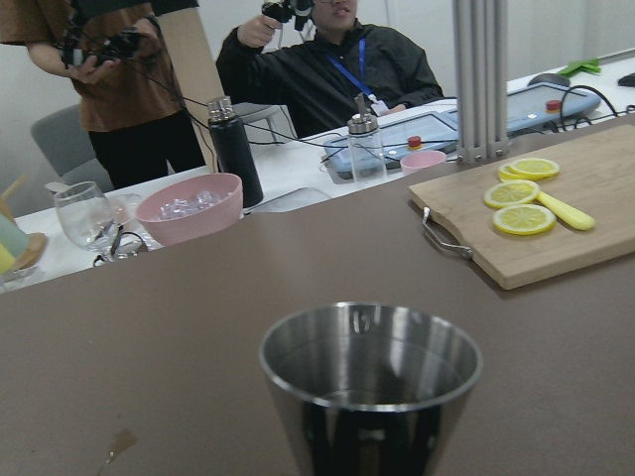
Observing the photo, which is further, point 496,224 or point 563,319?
point 496,224

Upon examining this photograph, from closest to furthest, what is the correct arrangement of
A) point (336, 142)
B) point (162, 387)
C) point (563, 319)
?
point (563, 319)
point (162, 387)
point (336, 142)

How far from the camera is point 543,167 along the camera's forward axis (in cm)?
56.6

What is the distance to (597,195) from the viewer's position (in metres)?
0.499

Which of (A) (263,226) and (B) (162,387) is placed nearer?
(B) (162,387)

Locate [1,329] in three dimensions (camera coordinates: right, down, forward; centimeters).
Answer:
(-38.6, 10.9, 56.0)

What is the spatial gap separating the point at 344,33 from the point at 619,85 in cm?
83.4

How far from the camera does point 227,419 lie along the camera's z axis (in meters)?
0.367

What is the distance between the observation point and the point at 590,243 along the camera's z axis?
1.409ft

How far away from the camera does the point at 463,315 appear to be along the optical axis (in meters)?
0.407

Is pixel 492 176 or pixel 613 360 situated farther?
pixel 492 176

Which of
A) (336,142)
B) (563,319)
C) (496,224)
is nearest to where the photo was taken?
(563,319)

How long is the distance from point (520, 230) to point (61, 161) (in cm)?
213.5

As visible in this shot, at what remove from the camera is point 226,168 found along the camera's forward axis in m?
0.951

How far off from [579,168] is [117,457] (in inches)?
22.73

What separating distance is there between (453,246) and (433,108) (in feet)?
3.060

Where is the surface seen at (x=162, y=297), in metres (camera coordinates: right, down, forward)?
(-0.184, 0.068, 0.544)

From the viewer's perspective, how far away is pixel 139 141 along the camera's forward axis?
1.531 meters

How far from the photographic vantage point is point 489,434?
305 millimetres

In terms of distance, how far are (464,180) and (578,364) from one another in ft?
1.018

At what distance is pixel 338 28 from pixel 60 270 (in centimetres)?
112.0

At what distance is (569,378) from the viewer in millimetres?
329

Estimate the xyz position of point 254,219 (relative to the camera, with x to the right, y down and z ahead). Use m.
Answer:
(-0.092, -0.030, 0.665)
